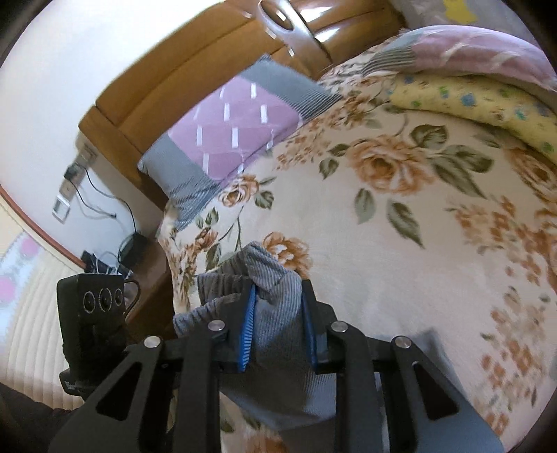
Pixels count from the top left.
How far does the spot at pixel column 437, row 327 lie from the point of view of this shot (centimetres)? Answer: 15.9
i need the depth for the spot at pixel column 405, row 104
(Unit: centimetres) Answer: 34.5
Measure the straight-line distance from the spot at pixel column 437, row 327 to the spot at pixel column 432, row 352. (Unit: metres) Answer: 0.028
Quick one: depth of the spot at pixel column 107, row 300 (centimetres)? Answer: 13.8
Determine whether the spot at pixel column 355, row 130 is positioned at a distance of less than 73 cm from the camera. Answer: yes
